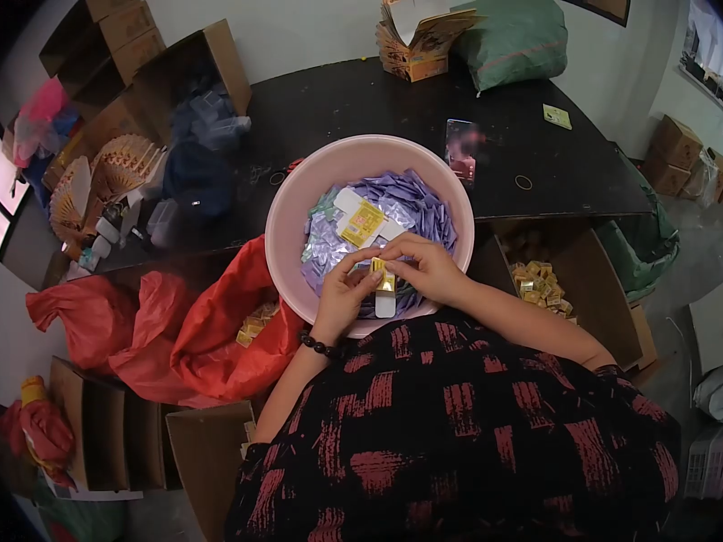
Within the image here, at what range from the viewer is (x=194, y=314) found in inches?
22.26

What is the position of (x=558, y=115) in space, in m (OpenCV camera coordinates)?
(0.675, -0.545, 0.670)

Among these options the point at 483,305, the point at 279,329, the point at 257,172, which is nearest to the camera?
the point at 483,305

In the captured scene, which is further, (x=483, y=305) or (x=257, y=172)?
(x=257, y=172)

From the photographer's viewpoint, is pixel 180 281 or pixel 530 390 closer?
pixel 530 390

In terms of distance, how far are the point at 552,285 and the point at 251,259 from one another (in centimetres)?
91.0

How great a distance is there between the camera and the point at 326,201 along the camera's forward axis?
0.563m

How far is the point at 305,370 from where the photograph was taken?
0.370 metres

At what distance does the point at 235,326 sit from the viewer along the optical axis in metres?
0.671

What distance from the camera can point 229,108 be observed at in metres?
0.824

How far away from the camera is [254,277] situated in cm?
58.8

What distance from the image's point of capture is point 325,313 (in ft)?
1.263

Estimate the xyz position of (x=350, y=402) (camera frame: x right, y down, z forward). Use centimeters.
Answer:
(-1.1, 12.4, 24.1)

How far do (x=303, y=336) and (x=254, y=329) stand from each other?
0.355 m

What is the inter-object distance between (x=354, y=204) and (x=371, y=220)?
52 mm

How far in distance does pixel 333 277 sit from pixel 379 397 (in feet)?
0.644

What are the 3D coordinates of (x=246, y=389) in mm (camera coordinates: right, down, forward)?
(-239, 243, 501)

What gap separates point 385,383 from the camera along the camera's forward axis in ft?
0.831

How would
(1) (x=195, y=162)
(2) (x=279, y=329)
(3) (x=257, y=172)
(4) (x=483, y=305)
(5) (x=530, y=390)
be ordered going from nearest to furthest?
1. (5) (x=530, y=390)
2. (4) (x=483, y=305)
3. (2) (x=279, y=329)
4. (1) (x=195, y=162)
5. (3) (x=257, y=172)

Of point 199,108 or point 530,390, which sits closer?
point 530,390

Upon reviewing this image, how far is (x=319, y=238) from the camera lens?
0.542 meters

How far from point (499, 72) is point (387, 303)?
2.855ft

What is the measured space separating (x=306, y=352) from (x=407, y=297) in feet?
0.648
